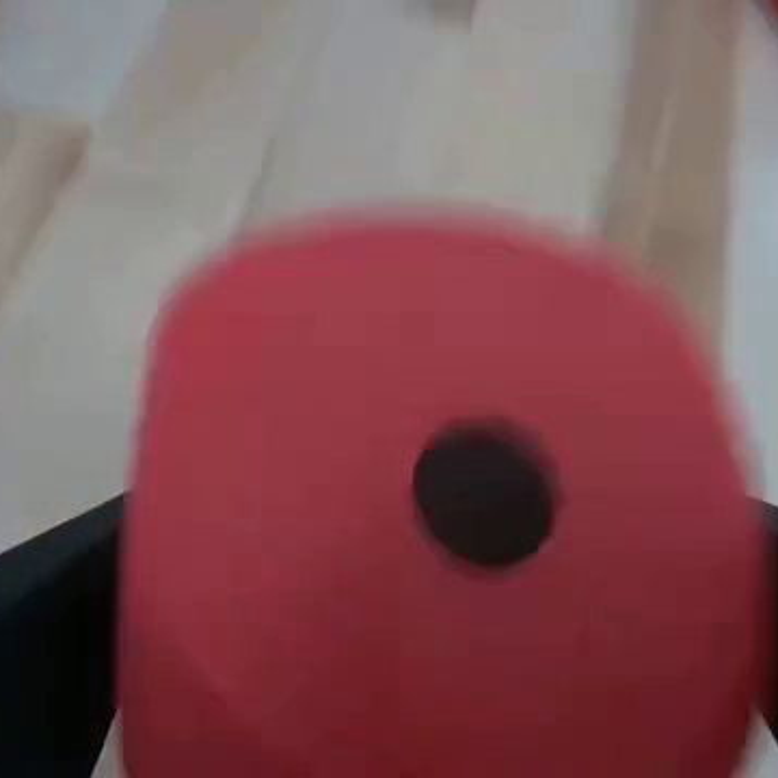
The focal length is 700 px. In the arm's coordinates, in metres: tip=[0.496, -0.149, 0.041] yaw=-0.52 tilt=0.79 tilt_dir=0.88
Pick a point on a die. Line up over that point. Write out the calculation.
Die: at (323, 433)
Going straight down, the gripper lands at: (434, 517)
Offset right in the image ≈ -0.021 m
Offset up in the image ≈ -0.001 m
Image right, in the arm's axes = (cos(yaw), sin(yaw)) = (cos(-0.52), sin(-0.52)) = (0.868, -0.497)
Image up, in the arm's axes = (-sin(yaw), cos(yaw)) = (0.497, 0.868)
Move = offset right × image right + offset up × image up = -0.021 × (0.868, -0.497) + (-0.001) × (0.497, 0.868) = (-0.019, 0.010) m
Goal = tip + move = (0.496, -0.149) + (-0.019, 0.010) = (0.477, -0.139) m
Distance to move = √((-0.019)² + 0.010²) = 0.021 m
Already lined up (within 0.02 m)? 0.021 ≥ 0.02, so no
